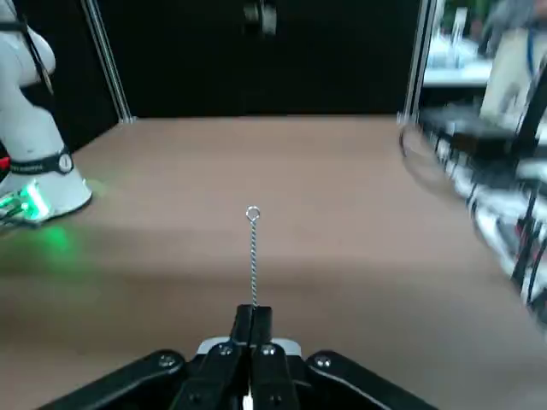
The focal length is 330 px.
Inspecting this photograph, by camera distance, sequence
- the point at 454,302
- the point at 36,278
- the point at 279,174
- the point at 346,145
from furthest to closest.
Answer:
the point at 346,145 > the point at 279,174 > the point at 36,278 > the point at 454,302

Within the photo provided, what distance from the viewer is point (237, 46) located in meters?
1.21

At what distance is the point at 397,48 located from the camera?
1.13 meters

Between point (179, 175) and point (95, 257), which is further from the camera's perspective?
point (179, 175)

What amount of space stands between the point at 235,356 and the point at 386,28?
4.086 ft

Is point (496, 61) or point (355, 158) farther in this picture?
point (496, 61)

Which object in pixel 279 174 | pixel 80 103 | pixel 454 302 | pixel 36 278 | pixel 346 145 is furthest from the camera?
pixel 80 103

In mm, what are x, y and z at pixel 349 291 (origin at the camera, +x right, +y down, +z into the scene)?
(128, 147, 568)

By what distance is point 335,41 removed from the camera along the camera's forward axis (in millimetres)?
1147

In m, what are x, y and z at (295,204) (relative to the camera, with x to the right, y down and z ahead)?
(0.050, -0.005, 0.803)

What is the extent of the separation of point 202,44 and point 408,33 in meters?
0.73

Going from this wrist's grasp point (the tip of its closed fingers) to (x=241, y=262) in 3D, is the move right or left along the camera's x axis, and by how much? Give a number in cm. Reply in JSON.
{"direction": "left", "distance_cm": 5.6}

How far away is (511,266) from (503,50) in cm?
98.1

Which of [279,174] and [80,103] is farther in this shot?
[80,103]

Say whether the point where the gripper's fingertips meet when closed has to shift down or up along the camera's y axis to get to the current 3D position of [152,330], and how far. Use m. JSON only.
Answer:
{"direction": "down", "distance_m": 0.143}

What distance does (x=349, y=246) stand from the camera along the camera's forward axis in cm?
66.5

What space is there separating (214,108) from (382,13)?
70.2 cm

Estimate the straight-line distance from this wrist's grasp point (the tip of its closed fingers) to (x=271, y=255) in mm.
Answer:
502

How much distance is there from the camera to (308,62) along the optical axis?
1.20m

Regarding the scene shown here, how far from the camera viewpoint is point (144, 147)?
1.17 meters

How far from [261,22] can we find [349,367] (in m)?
1.26

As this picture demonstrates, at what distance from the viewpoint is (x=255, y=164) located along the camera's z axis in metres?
1.00

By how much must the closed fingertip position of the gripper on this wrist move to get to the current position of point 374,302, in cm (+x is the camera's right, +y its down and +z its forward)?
(17.4, 10.4, 38.9)

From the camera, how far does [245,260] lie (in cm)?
64.8

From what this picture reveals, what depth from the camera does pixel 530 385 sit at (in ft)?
1.39

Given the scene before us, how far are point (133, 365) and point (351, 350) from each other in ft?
1.43

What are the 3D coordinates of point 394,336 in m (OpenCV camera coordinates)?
(0.179, 0.194, 0.491)
